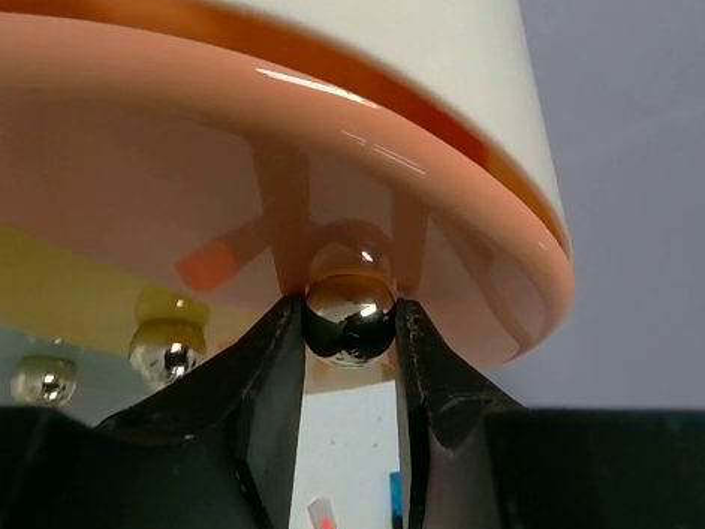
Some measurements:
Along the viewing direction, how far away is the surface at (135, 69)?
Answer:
0.083 meters.
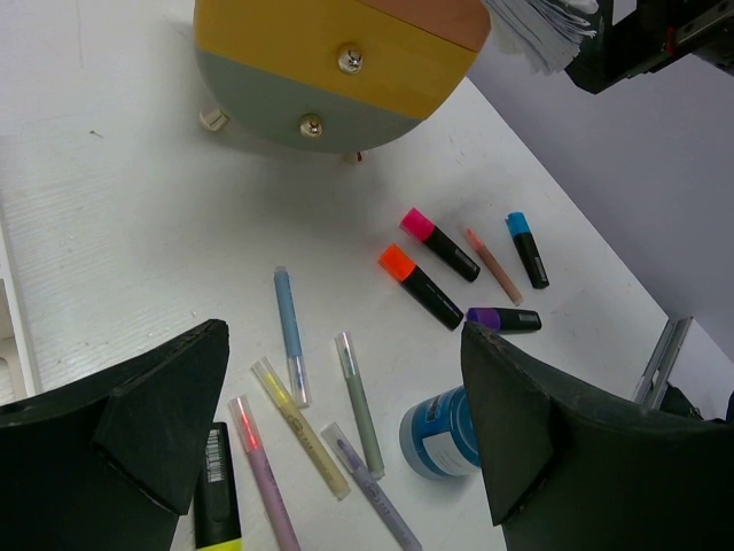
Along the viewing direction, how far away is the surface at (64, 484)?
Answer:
0.068 meters.
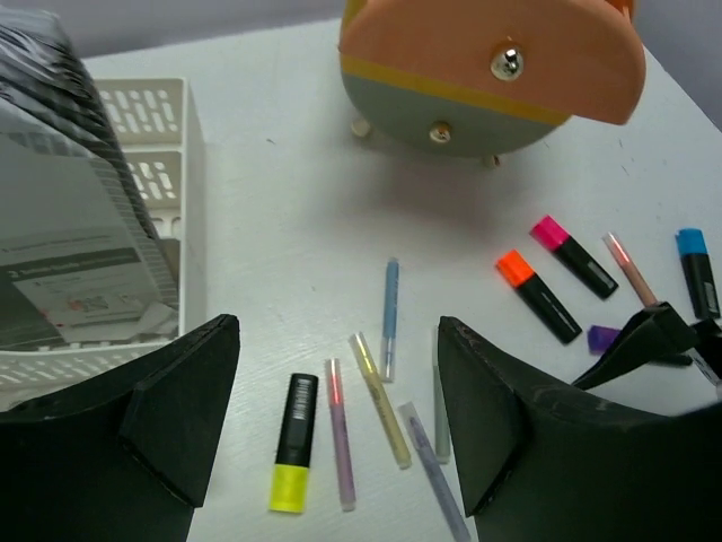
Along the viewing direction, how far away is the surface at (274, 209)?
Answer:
0.450 meters.
